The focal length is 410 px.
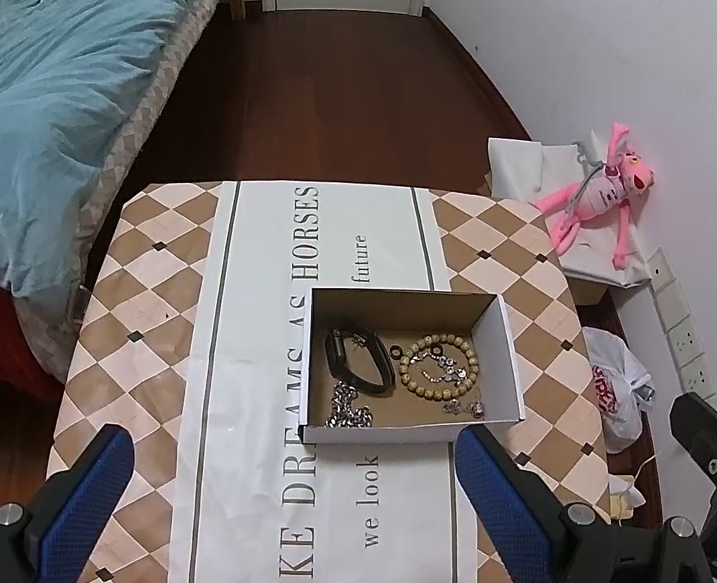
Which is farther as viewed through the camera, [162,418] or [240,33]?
[240,33]

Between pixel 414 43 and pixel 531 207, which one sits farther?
pixel 414 43

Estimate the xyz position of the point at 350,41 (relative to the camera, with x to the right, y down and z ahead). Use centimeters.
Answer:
(0.5, -124.0, 177.7)

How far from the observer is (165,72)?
0.716m

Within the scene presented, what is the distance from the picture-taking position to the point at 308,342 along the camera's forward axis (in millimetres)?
320

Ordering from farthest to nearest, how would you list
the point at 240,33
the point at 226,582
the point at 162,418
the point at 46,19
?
1. the point at 240,33
2. the point at 46,19
3. the point at 162,418
4. the point at 226,582

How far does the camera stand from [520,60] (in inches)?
49.88

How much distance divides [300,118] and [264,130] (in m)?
0.140

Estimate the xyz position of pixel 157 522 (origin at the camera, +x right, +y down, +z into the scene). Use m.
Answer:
(-0.167, 0.201, 0.283)

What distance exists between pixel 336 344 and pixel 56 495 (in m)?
0.300

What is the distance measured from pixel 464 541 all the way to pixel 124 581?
30.4 cm

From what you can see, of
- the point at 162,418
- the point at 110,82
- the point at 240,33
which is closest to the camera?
the point at 162,418

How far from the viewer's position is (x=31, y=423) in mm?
683

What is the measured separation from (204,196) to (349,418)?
0.331 metres

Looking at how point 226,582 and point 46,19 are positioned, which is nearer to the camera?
point 226,582

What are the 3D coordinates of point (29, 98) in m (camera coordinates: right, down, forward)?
(-0.418, -0.267, 0.368)

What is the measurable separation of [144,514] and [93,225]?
1.341ft

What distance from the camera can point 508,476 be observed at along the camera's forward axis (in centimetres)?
8.9

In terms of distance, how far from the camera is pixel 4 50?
575 mm

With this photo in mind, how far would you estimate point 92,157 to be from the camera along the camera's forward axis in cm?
46.5

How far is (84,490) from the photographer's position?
0.069m

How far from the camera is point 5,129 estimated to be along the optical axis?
1.078ft

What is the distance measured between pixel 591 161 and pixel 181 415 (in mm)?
1068
